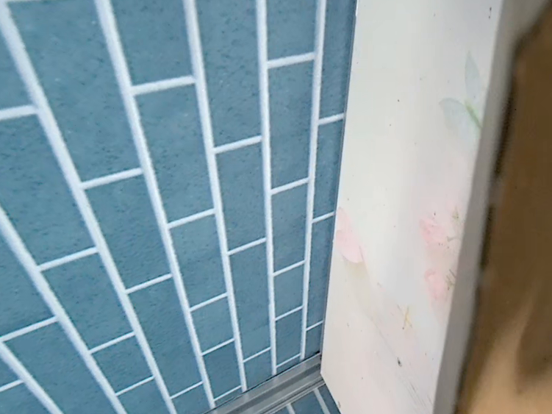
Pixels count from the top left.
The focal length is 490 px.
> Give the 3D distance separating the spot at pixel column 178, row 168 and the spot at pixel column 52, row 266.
Approx. 10.8 cm.
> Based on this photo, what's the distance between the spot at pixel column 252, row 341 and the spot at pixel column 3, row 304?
Approx. 27.5 cm.
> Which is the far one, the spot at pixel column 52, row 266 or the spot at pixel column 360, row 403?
The spot at pixel column 360, row 403.
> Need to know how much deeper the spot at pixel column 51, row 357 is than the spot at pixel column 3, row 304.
Approx. 6.6 cm.
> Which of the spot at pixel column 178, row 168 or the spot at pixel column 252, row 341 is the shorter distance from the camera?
The spot at pixel column 178, row 168.
